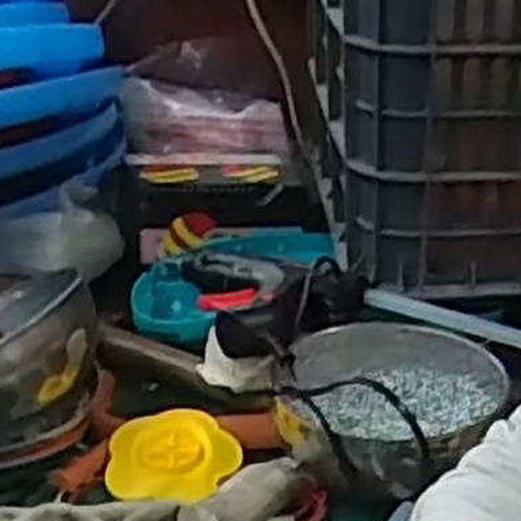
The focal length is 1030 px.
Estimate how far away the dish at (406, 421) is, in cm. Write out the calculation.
Edges: (274, 402), (507, 402)
Real size ~ 14.3 cm
Size in pixels = 507 - 274 = 233 px
Distance = focal length * real size / size in pixels = 1030 * 14.3 / 233 = 63.2 cm
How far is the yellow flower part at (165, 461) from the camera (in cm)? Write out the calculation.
Edges: (109, 455), (243, 455)
Real size ~ 8.1 cm
Size in pixels = 243 - 109 = 134 px
Distance = focal length * real size / size in pixels = 1030 * 8.1 / 134 = 62.3 cm
